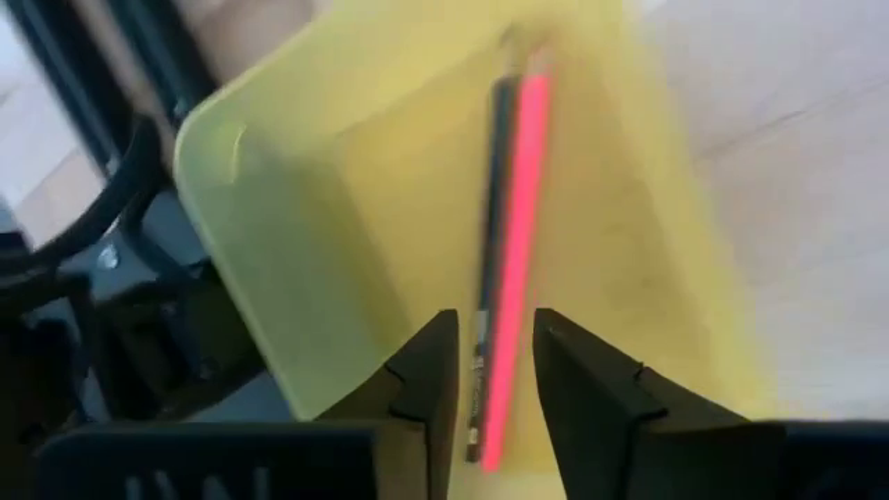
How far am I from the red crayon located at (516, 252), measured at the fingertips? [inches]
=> Approximately 2.8 in.
